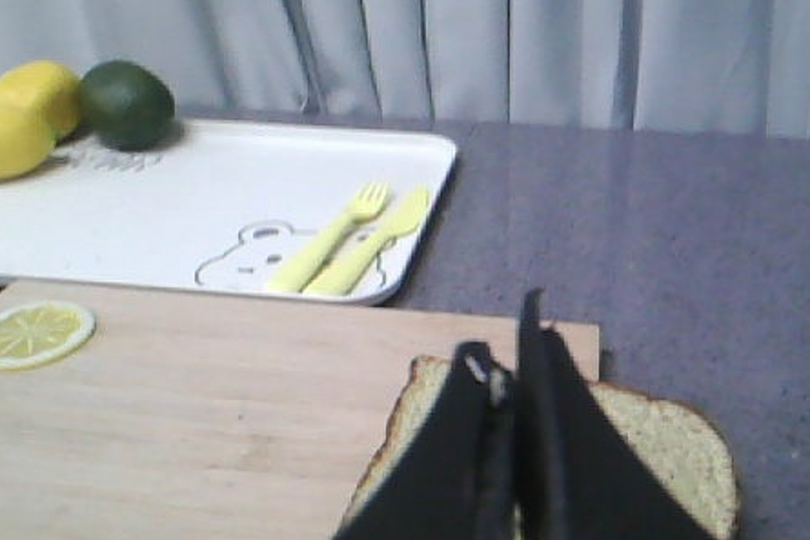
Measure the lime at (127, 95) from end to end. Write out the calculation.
Physical size ≈ 7.1 cm
Edges: (127, 60), (127, 150)
Size in pixels = 150 - 60 = 90 px
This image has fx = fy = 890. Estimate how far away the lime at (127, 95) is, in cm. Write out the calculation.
Distance = focal length × physical size / size in pixels = 890 × 7.1 / 90 = 70.2 cm
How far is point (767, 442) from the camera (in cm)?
42.4
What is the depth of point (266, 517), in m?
0.354
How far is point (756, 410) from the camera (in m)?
0.445
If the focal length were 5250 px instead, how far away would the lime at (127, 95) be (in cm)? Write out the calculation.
Distance = focal length × physical size / size in pixels = 5250 × 7.1 / 90 = 414.2 cm
